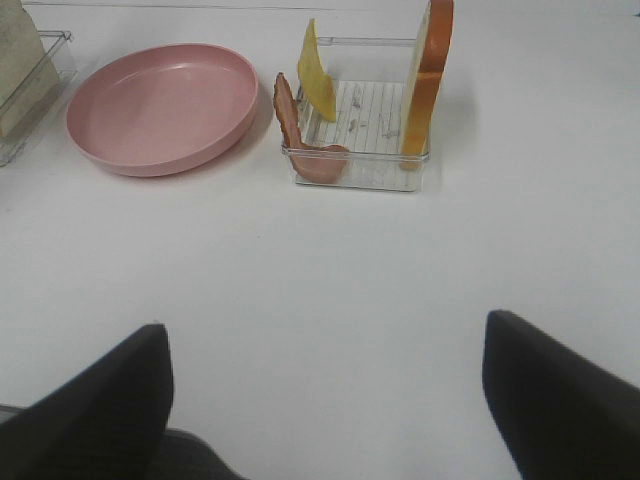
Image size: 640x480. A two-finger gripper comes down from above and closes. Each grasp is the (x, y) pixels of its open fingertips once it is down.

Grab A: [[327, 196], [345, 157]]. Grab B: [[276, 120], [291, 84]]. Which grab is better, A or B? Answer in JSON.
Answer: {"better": "A", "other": "finger_hits_object"}

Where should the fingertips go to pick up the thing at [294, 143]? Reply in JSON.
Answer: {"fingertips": [[255, 108], [312, 95]]}

